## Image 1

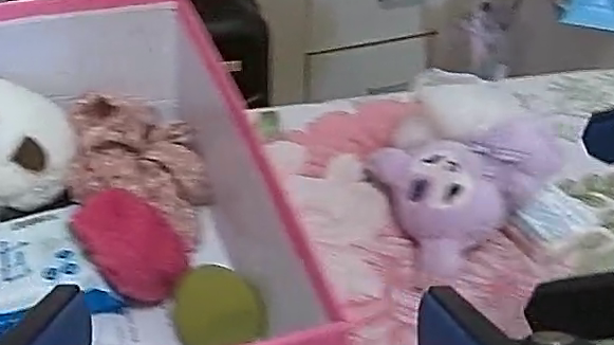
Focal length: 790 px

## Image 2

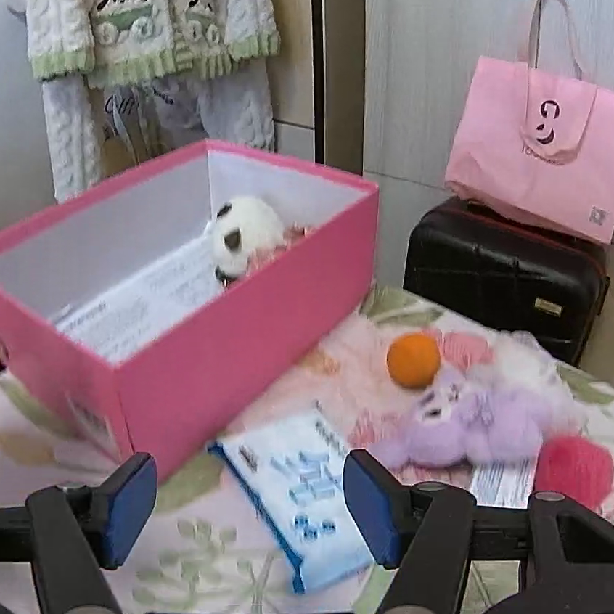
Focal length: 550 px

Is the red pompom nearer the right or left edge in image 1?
Left

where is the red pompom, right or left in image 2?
Right

